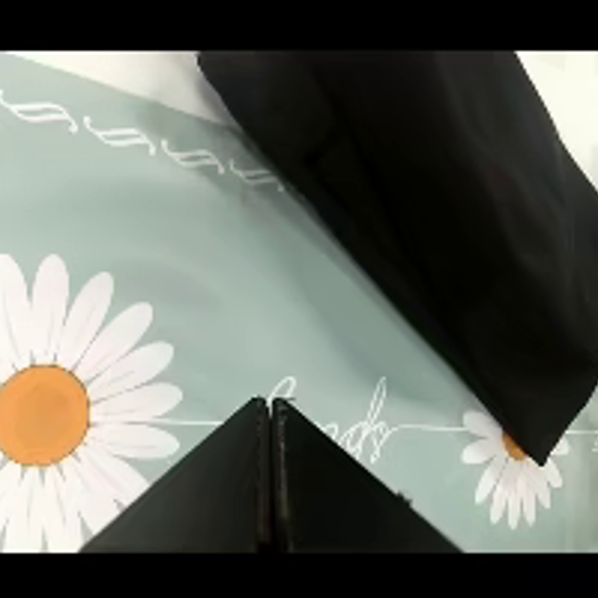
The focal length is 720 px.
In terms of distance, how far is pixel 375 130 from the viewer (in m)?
0.365

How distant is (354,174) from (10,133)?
172 millimetres

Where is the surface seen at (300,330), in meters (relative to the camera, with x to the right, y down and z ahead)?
(0.001, 0.015, 0.347)

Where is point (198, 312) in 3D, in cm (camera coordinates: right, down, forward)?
(-4.3, 0.6, 31.1)

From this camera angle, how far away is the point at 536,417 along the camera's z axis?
0.459 m

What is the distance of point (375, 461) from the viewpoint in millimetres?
375

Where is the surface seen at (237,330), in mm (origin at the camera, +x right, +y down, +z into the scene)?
(-28, 14, 324)

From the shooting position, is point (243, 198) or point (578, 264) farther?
point (578, 264)

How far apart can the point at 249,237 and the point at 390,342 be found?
4.10 inches

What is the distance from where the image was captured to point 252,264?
33.1 cm

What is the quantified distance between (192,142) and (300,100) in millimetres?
65

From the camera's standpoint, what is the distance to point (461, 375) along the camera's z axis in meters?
0.422

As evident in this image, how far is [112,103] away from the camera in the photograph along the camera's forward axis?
0.289m

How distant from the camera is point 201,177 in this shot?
1.033 feet

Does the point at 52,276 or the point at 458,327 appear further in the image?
the point at 458,327

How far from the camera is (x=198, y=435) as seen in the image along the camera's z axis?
12.17 inches

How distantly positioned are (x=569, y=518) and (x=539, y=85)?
0.963 feet

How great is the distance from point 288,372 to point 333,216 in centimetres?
8.2

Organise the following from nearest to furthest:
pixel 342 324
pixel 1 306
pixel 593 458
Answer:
pixel 1 306
pixel 342 324
pixel 593 458

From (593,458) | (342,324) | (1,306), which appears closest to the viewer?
(1,306)

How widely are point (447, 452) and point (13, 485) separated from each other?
24.4 cm

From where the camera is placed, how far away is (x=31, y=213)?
0.874ft

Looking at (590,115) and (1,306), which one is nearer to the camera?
(1,306)
